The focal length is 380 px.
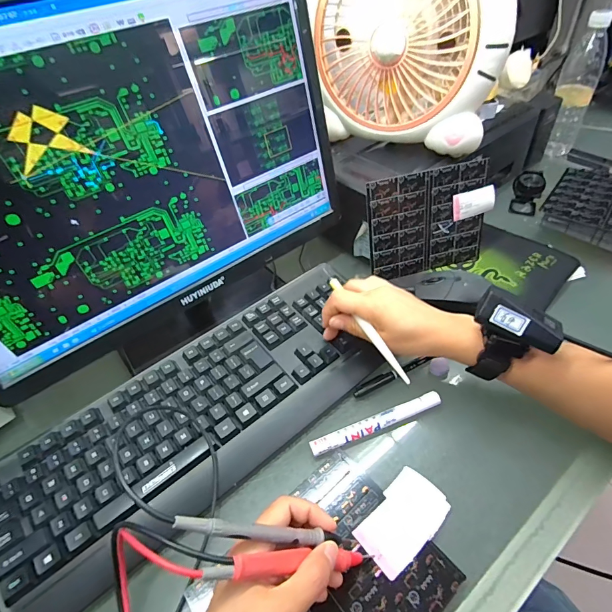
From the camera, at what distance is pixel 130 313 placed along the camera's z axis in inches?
16.56

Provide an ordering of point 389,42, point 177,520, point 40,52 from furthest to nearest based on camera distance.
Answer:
point 389,42, point 40,52, point 177,520

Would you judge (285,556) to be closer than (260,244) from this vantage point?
Yes

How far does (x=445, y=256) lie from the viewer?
54.2 centimetres

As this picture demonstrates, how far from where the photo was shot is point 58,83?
0.310 metres

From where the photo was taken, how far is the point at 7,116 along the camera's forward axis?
30.2cm

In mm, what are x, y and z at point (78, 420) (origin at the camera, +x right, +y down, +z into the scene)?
(-225, 114, 384)

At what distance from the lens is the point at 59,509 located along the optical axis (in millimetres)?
335

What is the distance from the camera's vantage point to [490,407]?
1.279 feet

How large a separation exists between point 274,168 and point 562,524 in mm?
456

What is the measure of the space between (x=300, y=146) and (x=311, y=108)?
4.3 cm

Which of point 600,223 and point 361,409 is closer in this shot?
point 361,409

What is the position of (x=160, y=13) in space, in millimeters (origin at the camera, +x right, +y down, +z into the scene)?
(-120, -244, 327)

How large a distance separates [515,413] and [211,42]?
0.471m

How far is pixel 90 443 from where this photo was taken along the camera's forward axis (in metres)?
0.370

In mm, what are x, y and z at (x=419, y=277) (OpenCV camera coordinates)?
(157, -39, 511)

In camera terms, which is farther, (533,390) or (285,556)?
(533,390)

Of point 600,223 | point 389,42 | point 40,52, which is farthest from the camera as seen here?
point 600,223

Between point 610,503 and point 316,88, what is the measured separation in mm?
1261

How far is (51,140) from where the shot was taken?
1.056 feet

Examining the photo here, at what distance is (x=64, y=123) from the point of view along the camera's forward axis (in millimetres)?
322

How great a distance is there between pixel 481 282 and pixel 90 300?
449mm

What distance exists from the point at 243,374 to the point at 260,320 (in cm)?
7.4
